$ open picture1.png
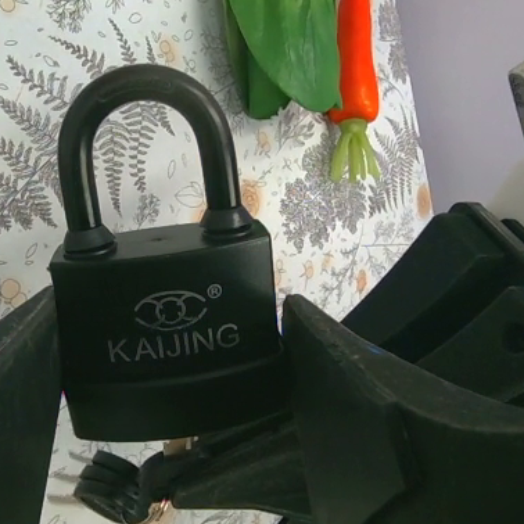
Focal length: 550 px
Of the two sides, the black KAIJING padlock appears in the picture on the left.
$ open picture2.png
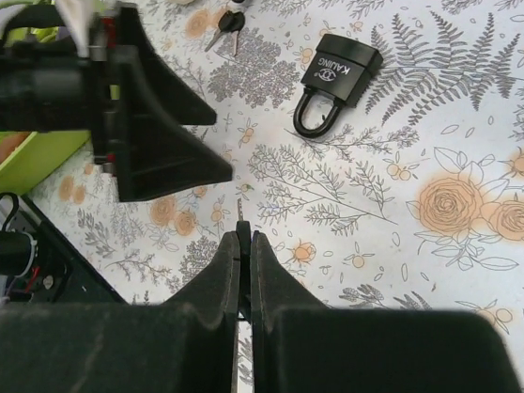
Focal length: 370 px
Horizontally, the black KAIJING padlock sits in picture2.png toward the right.
